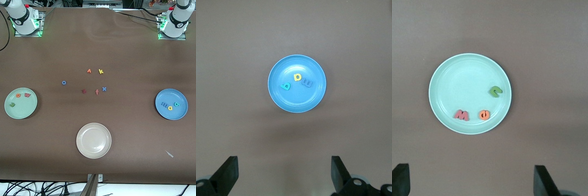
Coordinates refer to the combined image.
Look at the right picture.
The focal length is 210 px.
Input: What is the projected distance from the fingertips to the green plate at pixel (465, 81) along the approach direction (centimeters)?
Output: I'd say 36.3 cm.
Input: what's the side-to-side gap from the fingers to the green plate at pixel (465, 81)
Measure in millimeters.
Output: About 41 mm to the left, I think.
